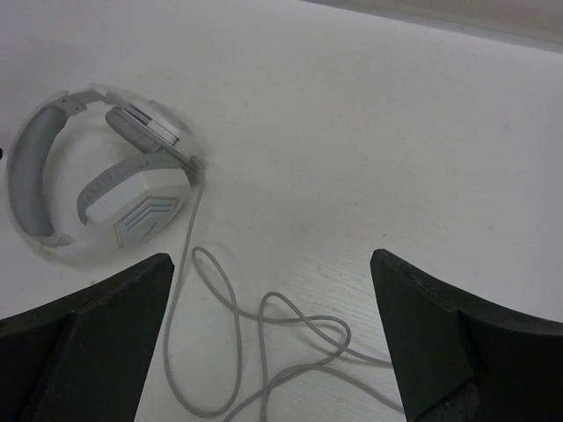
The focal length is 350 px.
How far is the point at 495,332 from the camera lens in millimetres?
64

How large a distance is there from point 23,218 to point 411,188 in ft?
1.414

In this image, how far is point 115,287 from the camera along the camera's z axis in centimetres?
10.3

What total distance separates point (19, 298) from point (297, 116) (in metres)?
0.385

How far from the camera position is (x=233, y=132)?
1.449 ft

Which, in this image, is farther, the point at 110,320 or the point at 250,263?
the point at 250,263

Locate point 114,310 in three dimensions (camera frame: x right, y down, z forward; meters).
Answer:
(-0.049, 0.028, 0.099)

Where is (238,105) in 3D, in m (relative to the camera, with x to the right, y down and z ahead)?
(-0.059, -0.143, 0.458)

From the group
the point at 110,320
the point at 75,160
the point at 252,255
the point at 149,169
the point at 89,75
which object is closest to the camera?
the point at 110,320

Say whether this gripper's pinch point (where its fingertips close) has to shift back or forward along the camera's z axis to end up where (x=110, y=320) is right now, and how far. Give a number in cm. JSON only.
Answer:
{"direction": "back", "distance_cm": 5.2}

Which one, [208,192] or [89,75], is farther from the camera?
[89,75]

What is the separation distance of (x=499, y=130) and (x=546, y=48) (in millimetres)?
154

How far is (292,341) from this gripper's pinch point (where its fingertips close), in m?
0.221

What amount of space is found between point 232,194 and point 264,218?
49 millimetres

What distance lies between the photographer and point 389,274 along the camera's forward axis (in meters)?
0.127

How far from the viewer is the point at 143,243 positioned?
1.290 feet

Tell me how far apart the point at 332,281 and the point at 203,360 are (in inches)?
5.96

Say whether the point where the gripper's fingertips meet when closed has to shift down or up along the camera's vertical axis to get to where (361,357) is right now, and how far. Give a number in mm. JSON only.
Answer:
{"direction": "down", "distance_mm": 115}

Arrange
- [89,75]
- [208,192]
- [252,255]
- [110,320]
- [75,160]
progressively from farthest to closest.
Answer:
[89,75]
[75,160]
[208,192]
[252,255]
[110,320]

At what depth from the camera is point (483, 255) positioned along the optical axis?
35.8cm

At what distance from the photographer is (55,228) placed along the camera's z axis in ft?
1.349

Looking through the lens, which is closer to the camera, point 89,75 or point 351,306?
point 351,306

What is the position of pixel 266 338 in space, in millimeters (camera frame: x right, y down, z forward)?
(-16, 125, 345)

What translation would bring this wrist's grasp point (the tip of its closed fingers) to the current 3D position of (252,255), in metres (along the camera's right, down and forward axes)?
(-0.028, 0.026, 0.229)

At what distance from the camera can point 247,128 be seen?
1.449ft

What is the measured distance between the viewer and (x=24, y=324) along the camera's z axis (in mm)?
75

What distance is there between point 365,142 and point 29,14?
22.99 inches
